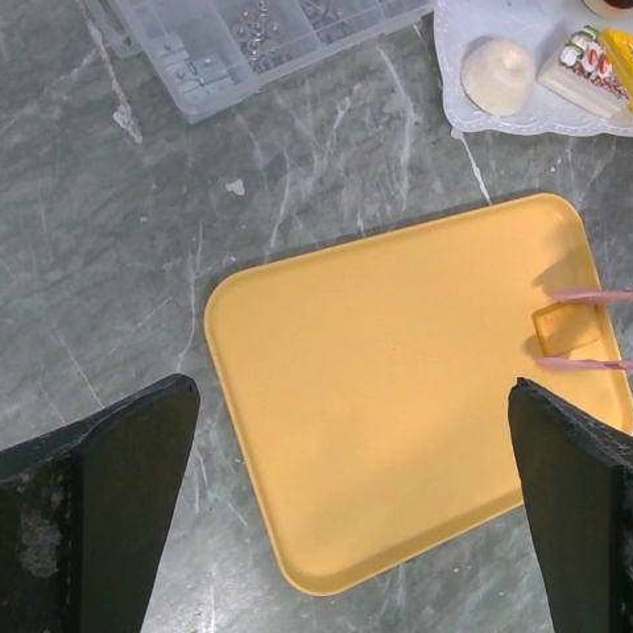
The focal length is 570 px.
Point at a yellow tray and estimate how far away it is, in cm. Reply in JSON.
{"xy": [372, 342], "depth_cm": 40.6}
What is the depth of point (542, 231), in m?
0.462
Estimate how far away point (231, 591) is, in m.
0.366
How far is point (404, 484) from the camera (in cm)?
40.8
